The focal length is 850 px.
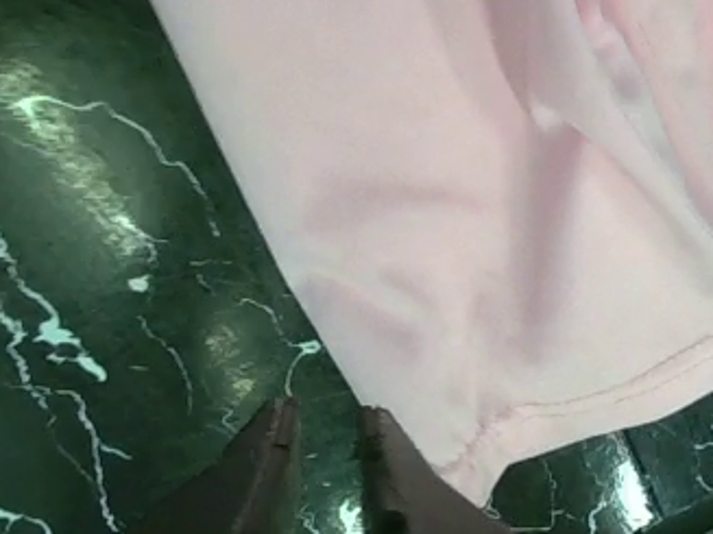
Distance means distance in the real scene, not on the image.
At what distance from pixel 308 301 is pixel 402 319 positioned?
0.029 metres

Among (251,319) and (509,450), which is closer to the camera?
(251,319)

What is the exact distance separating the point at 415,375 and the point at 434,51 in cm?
9.6

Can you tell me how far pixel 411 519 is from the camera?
9.5cm

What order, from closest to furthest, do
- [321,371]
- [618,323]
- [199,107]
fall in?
[199,107], [618,323], [321,371]

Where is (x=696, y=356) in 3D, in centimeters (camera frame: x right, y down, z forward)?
(10.6, 2.8, 26.4)

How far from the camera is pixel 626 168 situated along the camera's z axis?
0.764 ft

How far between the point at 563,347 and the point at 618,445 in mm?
72

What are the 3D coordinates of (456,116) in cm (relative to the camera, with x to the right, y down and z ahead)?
(2.8, -4.2, 24.0)

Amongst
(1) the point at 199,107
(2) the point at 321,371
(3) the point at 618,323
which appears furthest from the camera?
(2) the point at 321,371

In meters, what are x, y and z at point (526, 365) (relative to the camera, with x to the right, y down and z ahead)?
(0.054, 0.032, 0.271)

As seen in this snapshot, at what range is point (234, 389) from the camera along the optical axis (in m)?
0.275

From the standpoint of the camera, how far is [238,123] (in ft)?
0.765

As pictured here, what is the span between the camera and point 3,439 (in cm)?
26.8

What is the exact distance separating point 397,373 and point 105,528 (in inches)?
4.72

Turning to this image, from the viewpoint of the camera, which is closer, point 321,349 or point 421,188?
point 421,188

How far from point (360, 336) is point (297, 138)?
0.206 feet

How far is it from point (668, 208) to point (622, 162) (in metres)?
0.020

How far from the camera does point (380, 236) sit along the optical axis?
251 millimetres

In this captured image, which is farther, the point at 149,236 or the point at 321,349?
the point at 321,349

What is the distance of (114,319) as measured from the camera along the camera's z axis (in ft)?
0.845

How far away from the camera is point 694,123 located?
25.5 centimetres

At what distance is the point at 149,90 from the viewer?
9.10 inches
